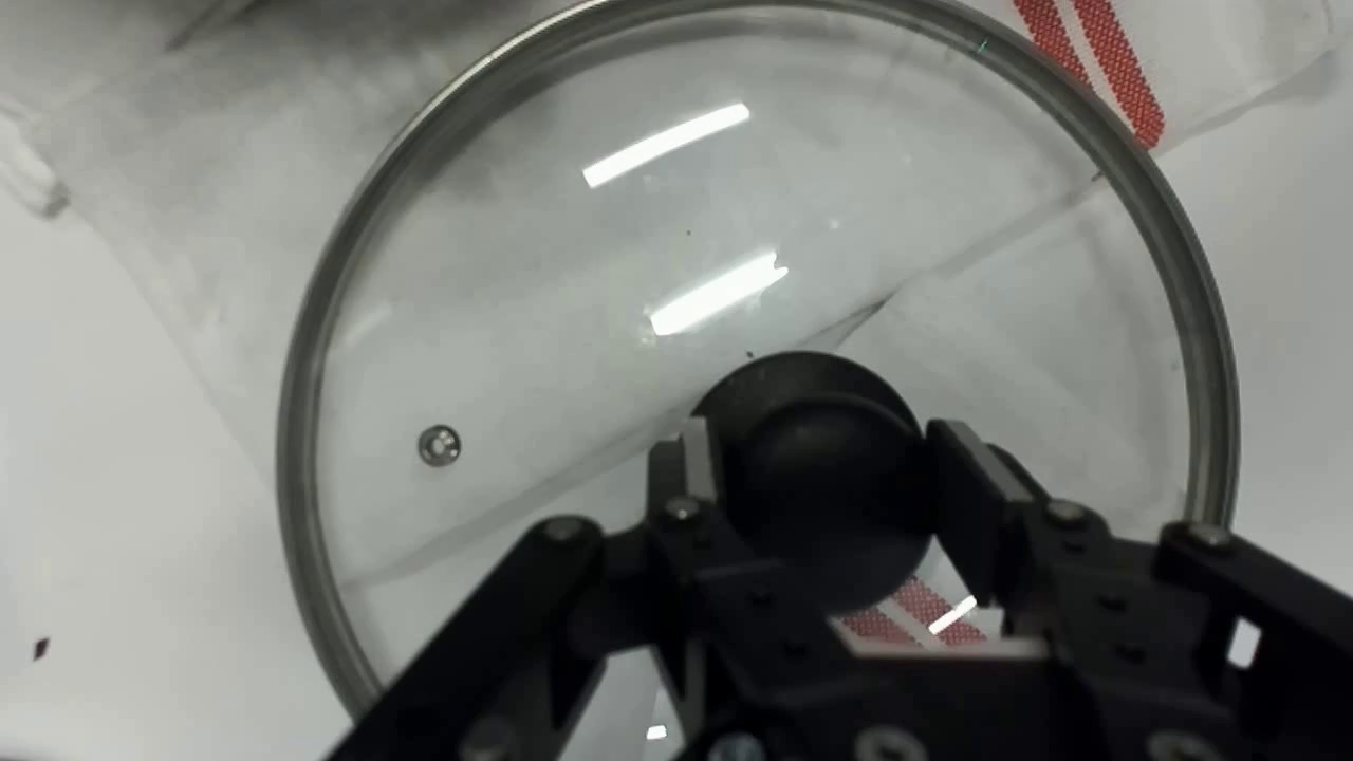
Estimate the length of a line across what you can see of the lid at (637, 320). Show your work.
Actual span: about 23.9 cm
Edges: (284, 398), (1175, 203)
Span in the image = sqrt((1175 - 284)^2 + (398 - 203)^2) = 912 px
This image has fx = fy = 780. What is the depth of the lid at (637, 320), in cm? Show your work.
Depth = focal length * actual span / span in the image = 780 * 23.9 / 912 = 20.4 cm
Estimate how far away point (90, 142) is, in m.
0.21
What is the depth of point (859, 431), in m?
0.16
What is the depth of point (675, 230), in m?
0.23
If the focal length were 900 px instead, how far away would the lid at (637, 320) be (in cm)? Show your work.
Depth = focal length * actual span / span in the image = 900 * 23.9 / 912 = 23.6 cm
